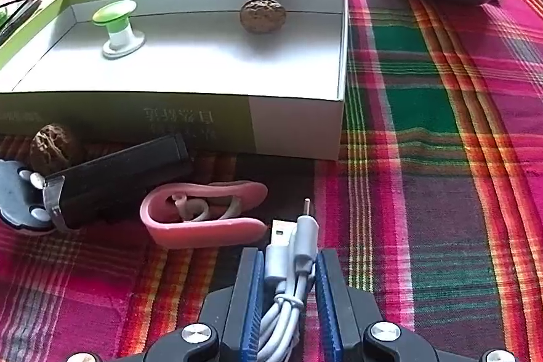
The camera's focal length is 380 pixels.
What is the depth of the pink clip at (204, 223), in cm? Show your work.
Actual size ≈ 2.4 cm
Edge pixels: (203, 185), (205, 247)
Size in the image = √((205 - 203)² + (247 - 185)²) = 62 px
Distance = focal length · actual size / size in the image = 380 · 2.4 / 62 = 14.7 cm
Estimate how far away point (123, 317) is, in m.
0.127
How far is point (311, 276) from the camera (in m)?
0.117
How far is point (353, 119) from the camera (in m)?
0.191
